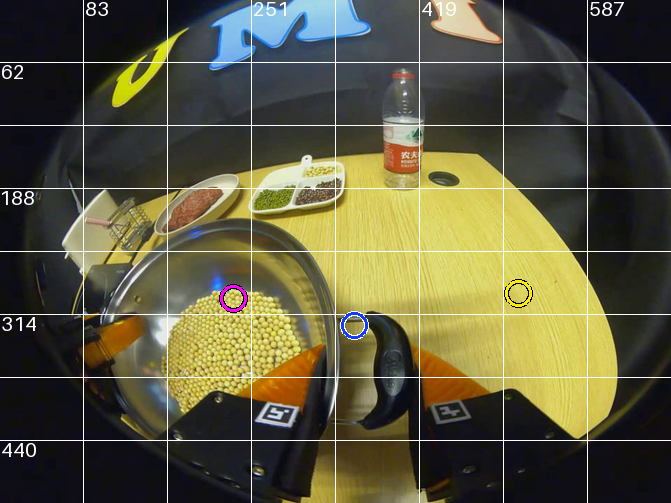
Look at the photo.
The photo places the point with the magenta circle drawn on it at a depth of 221 millimetres.
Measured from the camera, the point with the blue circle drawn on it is 186 millimetres away.
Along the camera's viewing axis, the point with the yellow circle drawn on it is 163 millimetres out.
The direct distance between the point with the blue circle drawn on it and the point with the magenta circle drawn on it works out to 132 millimetres.
